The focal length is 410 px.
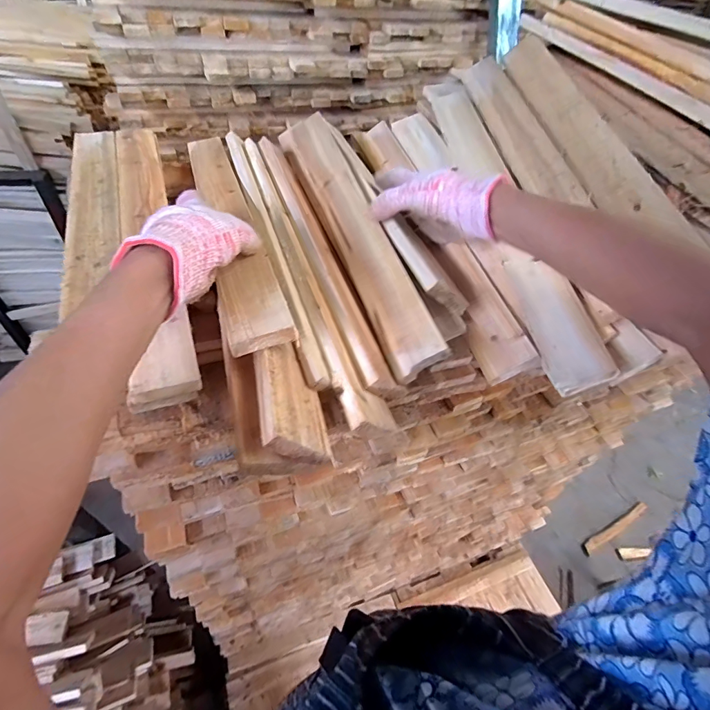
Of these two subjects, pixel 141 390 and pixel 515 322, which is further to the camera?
pixel 515 322

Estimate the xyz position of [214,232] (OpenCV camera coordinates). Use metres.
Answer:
(-0.109, -0.096, 0.312)

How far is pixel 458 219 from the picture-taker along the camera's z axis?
421 millimetres

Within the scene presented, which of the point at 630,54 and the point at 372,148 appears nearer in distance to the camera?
the point at 630,54

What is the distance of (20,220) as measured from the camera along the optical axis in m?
1.399

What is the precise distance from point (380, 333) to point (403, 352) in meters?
0.033

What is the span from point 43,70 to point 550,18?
1.544m

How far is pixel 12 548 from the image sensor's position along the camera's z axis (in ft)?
0.622

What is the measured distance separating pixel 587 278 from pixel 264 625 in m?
1.210

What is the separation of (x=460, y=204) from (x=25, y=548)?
415mm

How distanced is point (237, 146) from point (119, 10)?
14.72 inches

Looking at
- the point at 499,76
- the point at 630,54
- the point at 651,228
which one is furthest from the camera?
the point at 499,76

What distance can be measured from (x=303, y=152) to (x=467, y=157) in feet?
0.779

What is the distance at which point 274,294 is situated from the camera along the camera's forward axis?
1.159 ft

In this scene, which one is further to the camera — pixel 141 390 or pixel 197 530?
pixel 197 530

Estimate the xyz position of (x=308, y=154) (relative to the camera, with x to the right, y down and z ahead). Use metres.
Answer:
(-0.068, -0.293, 0.582)

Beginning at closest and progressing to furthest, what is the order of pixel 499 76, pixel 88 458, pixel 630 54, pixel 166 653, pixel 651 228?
pixel 88 458 < pixel 651 228 < pixel 630 54 < pixel 499 76 < pixel 166 653

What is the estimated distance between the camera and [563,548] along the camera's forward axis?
1.956 meters

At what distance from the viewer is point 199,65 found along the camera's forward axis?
73.3 cm

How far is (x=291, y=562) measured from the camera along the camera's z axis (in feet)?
2.730

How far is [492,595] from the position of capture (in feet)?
4.440

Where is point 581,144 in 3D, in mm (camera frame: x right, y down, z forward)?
(263, -246, 468)

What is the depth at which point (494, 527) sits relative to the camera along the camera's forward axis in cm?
122.4
